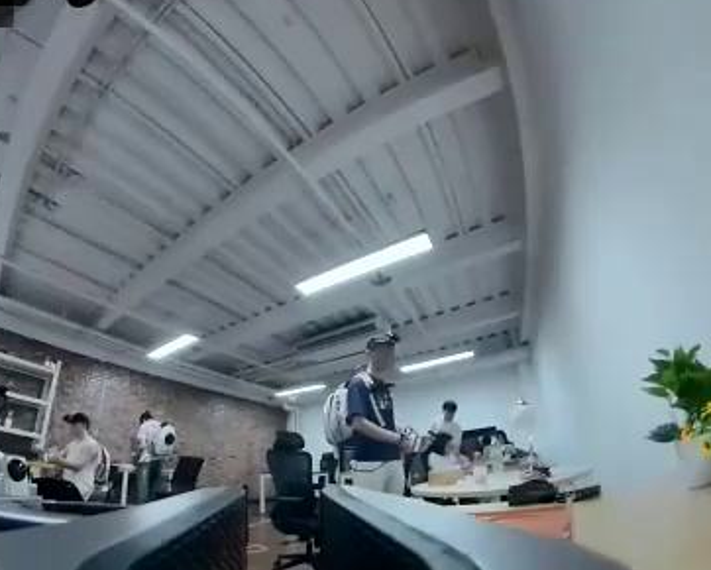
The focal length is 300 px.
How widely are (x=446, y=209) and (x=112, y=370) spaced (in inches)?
197.32

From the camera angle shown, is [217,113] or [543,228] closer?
[217,113]

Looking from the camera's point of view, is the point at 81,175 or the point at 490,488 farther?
the point at 81,175

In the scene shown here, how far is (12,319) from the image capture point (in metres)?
2.319

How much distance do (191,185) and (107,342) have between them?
3148mm

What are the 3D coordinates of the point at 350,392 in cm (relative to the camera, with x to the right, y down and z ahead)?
(-1.7, 73.2, 196.2)

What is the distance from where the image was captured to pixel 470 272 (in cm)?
380.0

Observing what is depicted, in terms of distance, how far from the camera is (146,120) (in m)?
1.682

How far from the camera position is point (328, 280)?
8.174ft

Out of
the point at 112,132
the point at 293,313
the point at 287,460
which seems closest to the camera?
the point at 112,132

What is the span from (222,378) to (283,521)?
138.28 inches

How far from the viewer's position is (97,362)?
3267 mm

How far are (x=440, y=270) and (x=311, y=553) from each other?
293.1 centimetres

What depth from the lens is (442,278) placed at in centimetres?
384.2

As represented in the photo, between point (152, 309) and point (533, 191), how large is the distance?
4.473 m

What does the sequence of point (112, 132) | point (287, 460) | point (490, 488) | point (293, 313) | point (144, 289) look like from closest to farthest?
1. point (490, 488)
2. point (112, 132)
3. point (287, 460)
4. point (144, 289)
5. point (293, 313)

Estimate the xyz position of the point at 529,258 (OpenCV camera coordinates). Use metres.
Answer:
(1.752, -0.305, 2.948)

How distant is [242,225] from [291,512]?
235.9cm

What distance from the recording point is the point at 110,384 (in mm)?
3317

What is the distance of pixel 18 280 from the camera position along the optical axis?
7.552 ft

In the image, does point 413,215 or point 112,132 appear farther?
point 413,215

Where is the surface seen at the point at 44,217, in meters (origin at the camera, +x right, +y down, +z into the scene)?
(-2.920, -0.841, 1.916)

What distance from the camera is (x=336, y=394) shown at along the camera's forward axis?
2091mm
